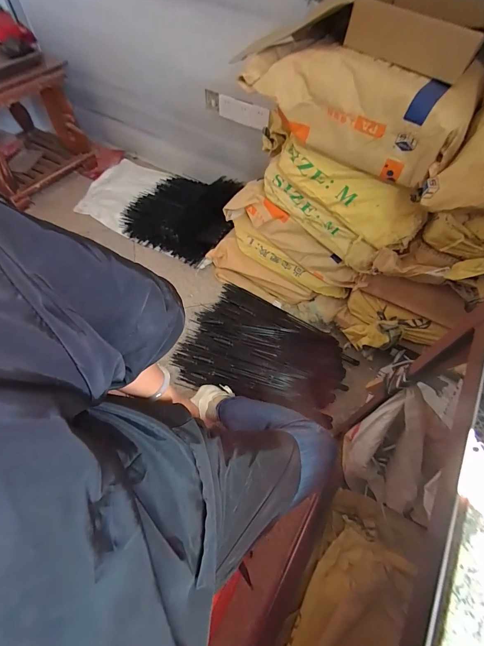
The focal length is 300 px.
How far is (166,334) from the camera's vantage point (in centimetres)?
32.5

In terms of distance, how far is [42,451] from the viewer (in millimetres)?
141

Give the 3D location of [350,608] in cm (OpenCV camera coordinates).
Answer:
(25.2, 66.4, 69.7)

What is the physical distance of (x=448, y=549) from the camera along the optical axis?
0.257 m

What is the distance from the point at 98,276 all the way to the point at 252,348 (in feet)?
3.155

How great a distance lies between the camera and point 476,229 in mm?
715

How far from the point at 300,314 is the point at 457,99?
850 mm

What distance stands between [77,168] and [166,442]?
91.31 inches

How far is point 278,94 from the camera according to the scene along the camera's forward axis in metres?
0.745

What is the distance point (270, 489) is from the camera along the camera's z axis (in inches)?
17.78

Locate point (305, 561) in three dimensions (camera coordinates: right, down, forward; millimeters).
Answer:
(171, 636, 802)

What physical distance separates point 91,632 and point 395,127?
0.882 meters

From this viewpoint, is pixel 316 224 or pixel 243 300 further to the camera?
pixel 243 300

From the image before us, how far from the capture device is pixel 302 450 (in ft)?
1.711

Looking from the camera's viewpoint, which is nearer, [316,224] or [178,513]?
[178,513]

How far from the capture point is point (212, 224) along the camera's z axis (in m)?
1.532

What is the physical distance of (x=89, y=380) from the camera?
20.0 centimetres

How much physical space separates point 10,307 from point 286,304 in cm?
128.2

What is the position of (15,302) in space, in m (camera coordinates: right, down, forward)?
(-0.110, -0.010, 0.149)

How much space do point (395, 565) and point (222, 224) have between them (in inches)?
56.02

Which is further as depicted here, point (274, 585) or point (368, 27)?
point (274, 585)

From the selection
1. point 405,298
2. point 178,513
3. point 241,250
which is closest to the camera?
point 178,513

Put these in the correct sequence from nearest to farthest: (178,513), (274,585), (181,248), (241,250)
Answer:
(178,513) → (274,585) → (241,250) → (181,248)
